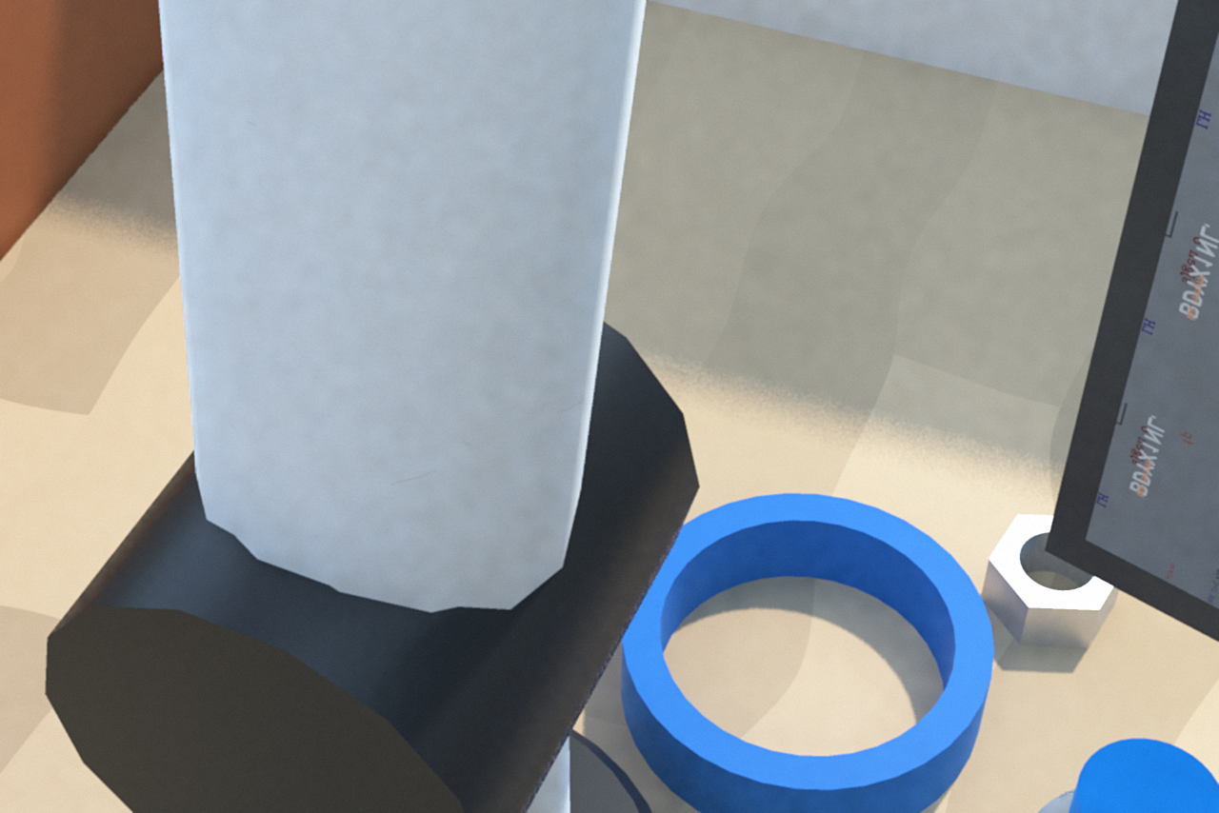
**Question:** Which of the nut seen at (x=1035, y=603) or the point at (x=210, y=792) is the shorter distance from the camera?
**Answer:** point at (x=210, y=792)

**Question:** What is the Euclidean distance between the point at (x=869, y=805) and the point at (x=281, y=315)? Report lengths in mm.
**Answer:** 270

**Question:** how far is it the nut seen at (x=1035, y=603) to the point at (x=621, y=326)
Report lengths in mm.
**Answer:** 164

